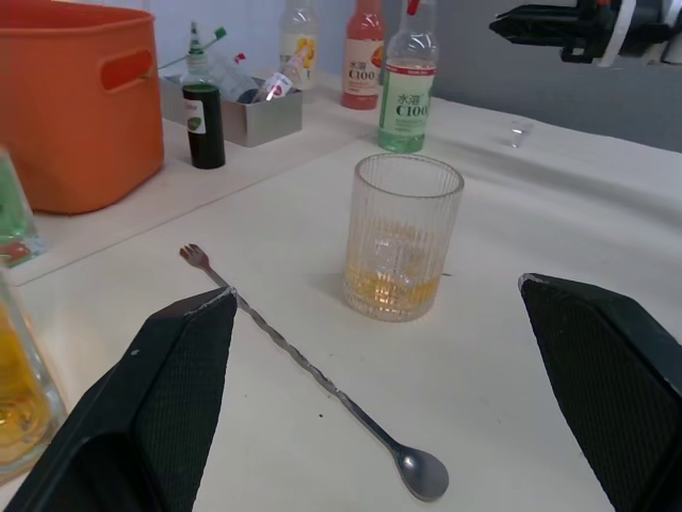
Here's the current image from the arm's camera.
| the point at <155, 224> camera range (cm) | 37.6 |
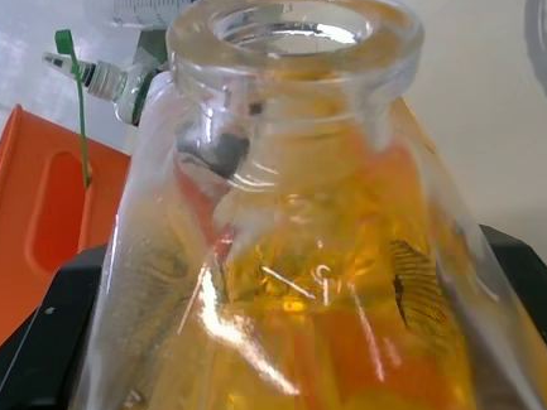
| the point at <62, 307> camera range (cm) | 6.6 |
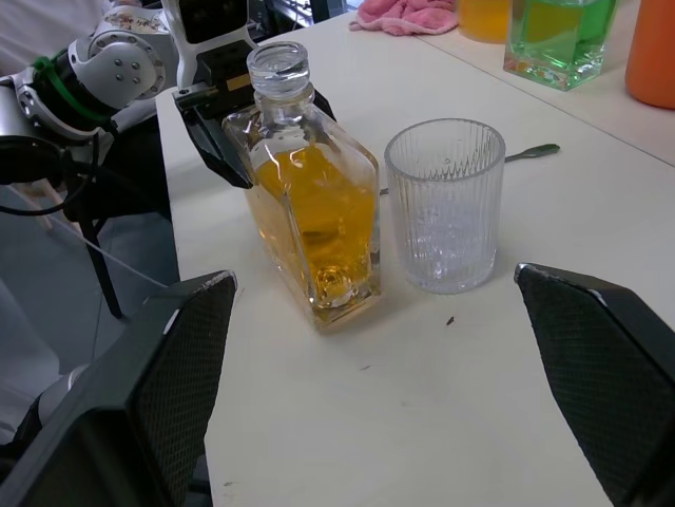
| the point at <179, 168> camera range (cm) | 46.4 |
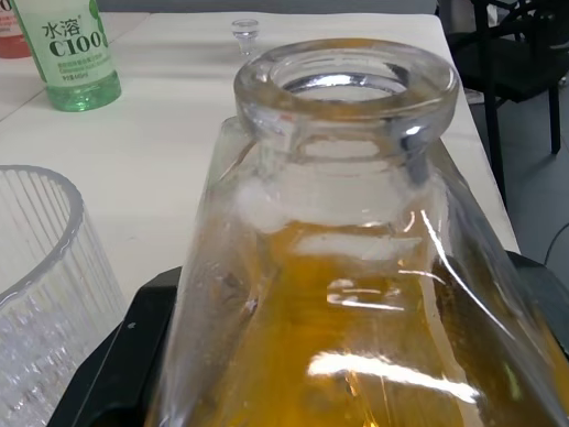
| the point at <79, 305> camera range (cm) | 11.3 |
